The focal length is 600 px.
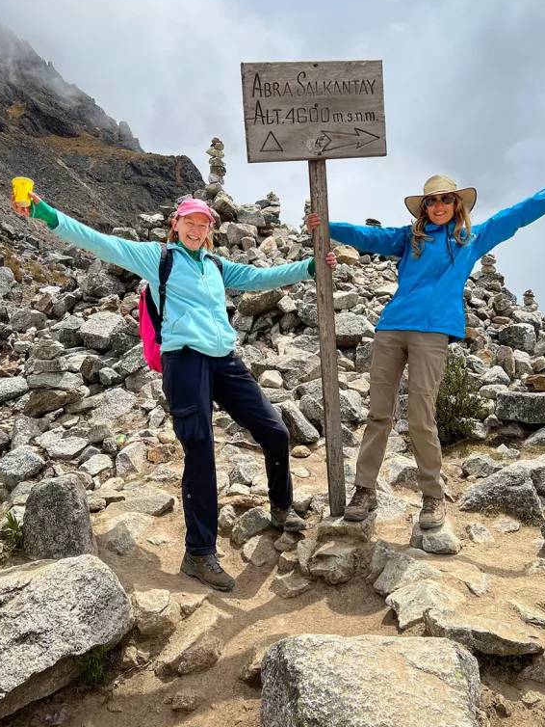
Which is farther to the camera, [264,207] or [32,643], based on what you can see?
[264,207]

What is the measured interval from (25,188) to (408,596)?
4059 millimetres

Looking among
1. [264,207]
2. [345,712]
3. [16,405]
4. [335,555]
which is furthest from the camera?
[264,207]

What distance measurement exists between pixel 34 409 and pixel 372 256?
8.60 m

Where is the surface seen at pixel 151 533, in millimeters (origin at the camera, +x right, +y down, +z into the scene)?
(-1163, 1637, 5864)

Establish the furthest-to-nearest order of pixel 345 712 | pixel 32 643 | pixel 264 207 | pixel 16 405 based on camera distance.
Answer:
pixel 264 207 > pixel 16 405 > pixel 32 643 > pixel 345 712

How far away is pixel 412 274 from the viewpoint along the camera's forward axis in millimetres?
5102

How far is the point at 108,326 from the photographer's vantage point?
12.1m

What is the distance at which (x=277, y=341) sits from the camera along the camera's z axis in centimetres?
1087

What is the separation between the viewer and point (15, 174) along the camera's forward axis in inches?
2739

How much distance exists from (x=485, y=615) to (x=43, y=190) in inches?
3150

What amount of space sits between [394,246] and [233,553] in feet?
10.3

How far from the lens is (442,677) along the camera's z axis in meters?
3.22

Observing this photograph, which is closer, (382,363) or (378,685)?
(378,685)

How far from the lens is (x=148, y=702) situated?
156 inches

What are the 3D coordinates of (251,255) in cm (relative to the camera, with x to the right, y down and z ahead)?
(-45, -236, 1321)

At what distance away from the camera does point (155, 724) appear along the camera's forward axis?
12.5 feet

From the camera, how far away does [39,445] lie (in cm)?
871

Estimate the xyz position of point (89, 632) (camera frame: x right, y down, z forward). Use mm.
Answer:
(-1180, 1733, 3933)

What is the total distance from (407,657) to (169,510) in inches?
138

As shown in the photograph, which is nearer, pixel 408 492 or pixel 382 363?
pixel 382 363

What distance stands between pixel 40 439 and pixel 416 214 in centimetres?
637

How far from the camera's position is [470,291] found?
535 inches
